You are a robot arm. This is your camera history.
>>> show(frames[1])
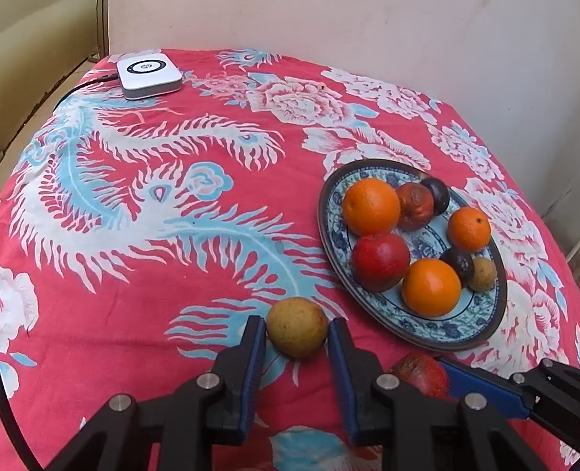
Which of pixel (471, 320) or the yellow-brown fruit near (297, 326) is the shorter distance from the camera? the yellow-brown fruit near (297, 326)
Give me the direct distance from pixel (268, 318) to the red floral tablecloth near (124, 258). 0.081 m
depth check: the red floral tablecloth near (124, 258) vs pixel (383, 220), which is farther pixel (383, 220)
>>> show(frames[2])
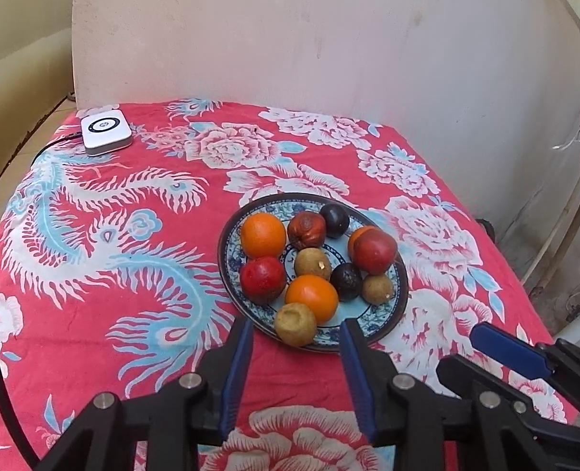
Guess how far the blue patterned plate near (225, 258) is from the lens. 0.202 m
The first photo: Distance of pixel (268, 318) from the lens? 0.121 m
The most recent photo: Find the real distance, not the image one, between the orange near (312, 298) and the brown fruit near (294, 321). 0.025 m
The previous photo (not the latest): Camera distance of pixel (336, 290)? 0.153 m
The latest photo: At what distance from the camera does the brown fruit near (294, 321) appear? 0.155 m
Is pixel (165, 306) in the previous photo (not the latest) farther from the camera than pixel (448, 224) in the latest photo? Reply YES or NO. NO
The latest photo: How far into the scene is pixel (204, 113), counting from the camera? 0.381 m
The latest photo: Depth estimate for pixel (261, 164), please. 0.318 m
